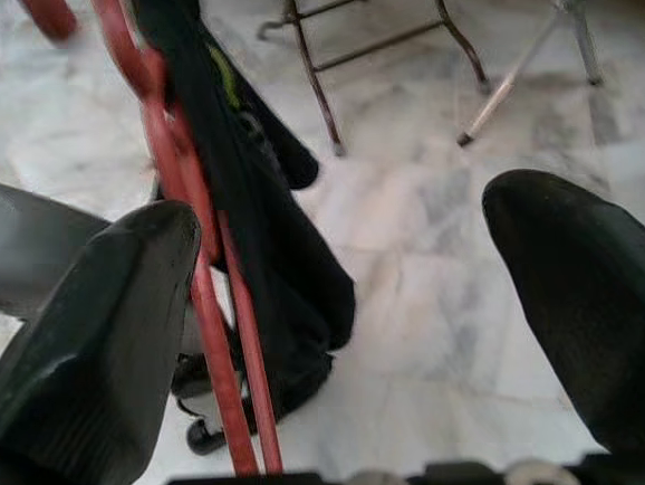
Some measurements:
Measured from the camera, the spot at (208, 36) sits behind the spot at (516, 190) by 15.6 cm.
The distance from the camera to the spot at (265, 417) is 21.2 cm.
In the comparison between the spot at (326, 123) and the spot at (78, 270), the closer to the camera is the spot at (78, 270).
